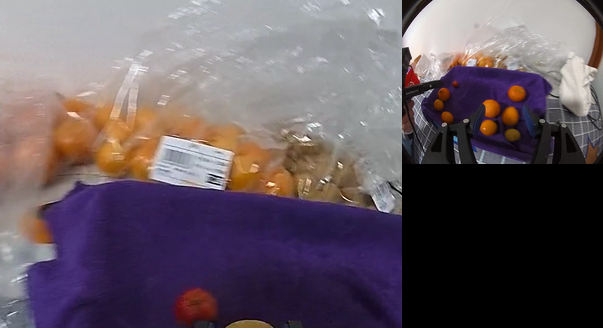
> Under 11 centimetres from the camera, the point at (115, 131)? True or false?
False.
> Straight-line distance, the point at (364, 181) to the small red fruit at (195, 305)? Spell it out.
Twenty centimetres.
> how far away is the purple towel at (280, 249) from the camera in this shot
Spell it out.
Twenty-two centimetres.
> Tell me the distance from the viewpoint to the small red fruit at (195, 305). Spell it out.
Sixteen centimetres.
> Say which is more distant from the camera: the point at (123, 236) or the point at (6, 18).
The point at (6, 18).
